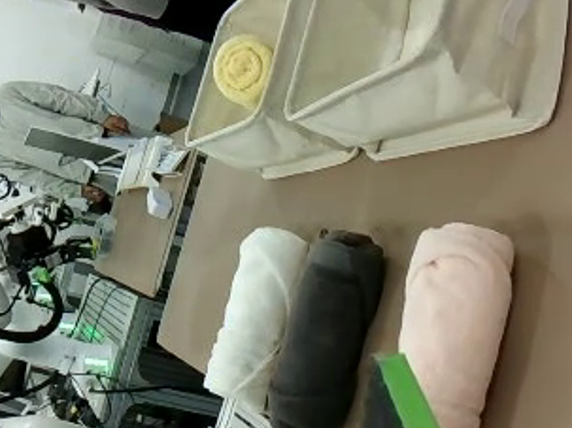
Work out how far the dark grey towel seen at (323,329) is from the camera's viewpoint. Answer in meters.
From the viewpoint of this photo, the dark grey towel seen at (323,329) is 0.643 m away.
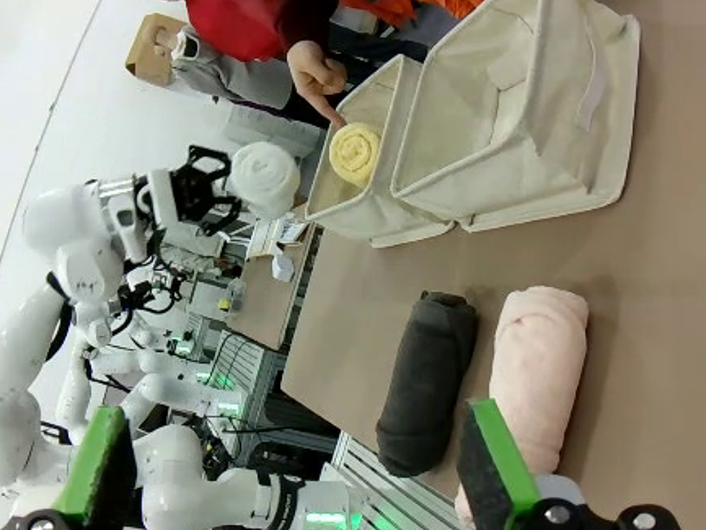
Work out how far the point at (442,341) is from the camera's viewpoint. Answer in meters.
From the viewpoint of this photo, the point at (442,341) is 0.638 m away.
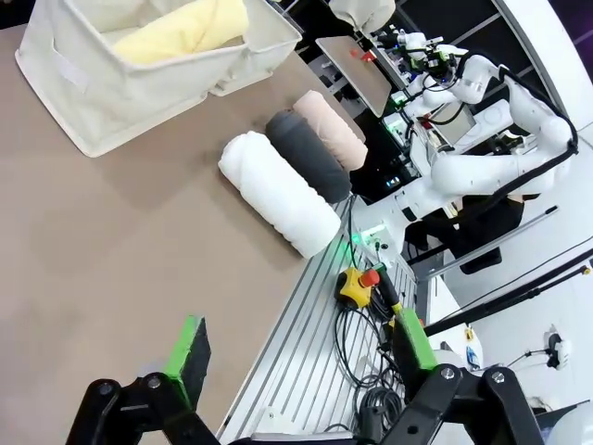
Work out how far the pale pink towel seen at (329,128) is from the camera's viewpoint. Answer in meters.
From the viewpoint of this photo, the pale pink towel seen at (329,128) is 0.754 m away.
